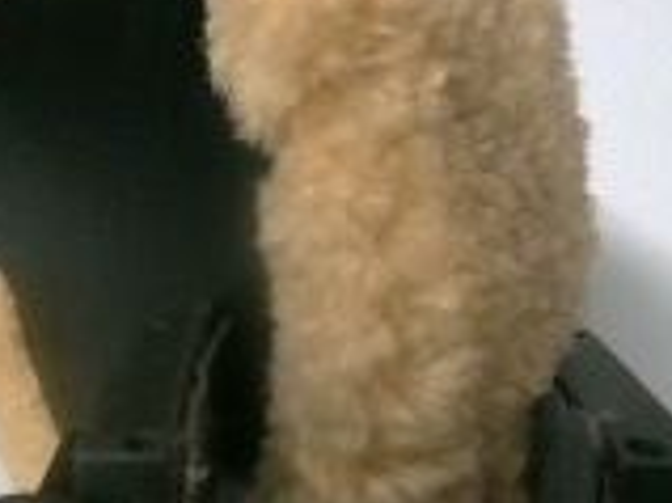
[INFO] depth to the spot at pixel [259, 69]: 8.1 centimetres
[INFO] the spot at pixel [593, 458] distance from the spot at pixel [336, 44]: 4.0 centimetres
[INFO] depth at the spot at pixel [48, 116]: 16.1 centimetres
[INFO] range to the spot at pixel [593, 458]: 7.5 centimetres
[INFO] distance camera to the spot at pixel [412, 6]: 7.9 centimetres
